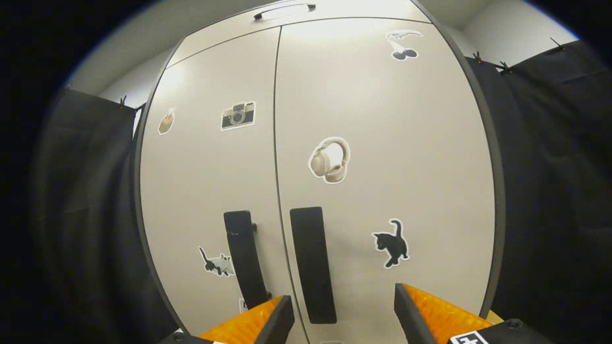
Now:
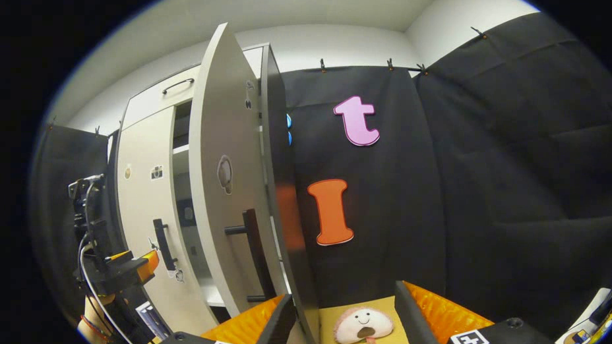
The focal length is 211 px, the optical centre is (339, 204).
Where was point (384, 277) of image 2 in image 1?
hidden
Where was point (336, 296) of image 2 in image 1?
hidden
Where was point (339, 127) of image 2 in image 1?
hidden
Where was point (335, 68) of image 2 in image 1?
hidden
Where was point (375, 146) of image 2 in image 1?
hidden
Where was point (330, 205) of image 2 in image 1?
hidden
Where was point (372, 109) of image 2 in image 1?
hidden
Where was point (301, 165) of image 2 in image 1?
hidden
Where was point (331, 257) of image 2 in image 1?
hidden
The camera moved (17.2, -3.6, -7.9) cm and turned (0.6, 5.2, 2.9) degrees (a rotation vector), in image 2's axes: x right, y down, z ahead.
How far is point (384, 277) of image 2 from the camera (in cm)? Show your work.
Match in image 1: hidden, so can't triangulate
Depth by eye ≈ 99.6 cm
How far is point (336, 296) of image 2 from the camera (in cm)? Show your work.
Match in image 1: hidden, so can't triangulate
Depth by eye ≈ 95.2 cm
